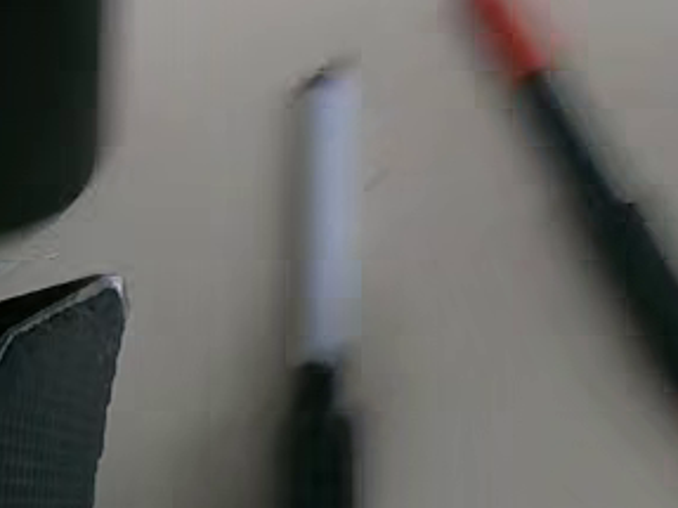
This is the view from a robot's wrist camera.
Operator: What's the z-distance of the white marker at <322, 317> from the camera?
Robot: 17.0 centimeters
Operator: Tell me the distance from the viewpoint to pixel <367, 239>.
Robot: 18.2 centimeters
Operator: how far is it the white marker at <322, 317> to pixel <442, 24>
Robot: 8.6 centimeters
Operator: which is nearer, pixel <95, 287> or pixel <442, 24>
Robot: Pixel <95, 287>
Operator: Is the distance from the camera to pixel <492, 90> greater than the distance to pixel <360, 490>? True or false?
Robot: True
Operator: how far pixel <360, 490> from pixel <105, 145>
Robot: 8.1 centimeters
